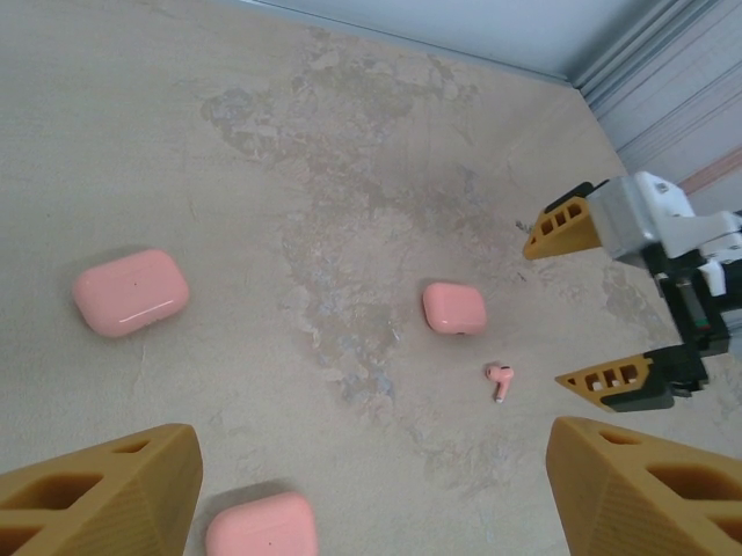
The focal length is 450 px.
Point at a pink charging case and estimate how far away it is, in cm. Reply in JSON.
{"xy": [455, 307], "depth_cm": 38.5}
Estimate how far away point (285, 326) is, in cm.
32.6
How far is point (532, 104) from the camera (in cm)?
67.1
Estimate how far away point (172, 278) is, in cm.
28.4
